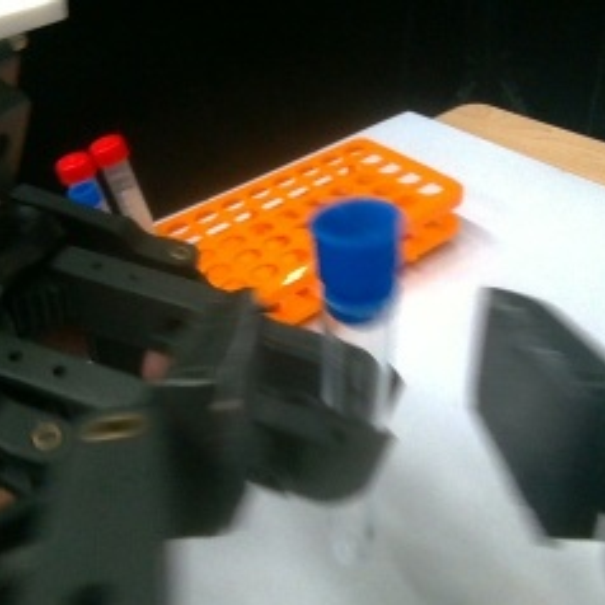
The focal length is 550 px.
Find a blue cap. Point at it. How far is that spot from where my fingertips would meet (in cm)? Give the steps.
Where the fingertips would meet: pixel (358, 336), depth ≈ 11.2 cm
Blue cap: pixel (357, 222), depth ≈ 7.7 cm
Ahead = object depth − fingertip depth = 7.7 − 11.2 = -3.5 cm
Right of the fingertips ≈ -0.3 cm
Down from the fingertips ≈ -1.8 cm
Total distance = √(ahead² + right² + down²) = √((-3.5)² + (-0.3)² + (-1.8)²) = 3.9 cm
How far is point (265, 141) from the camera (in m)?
1.182
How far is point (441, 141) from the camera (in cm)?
53.5
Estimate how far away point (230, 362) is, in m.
0.094
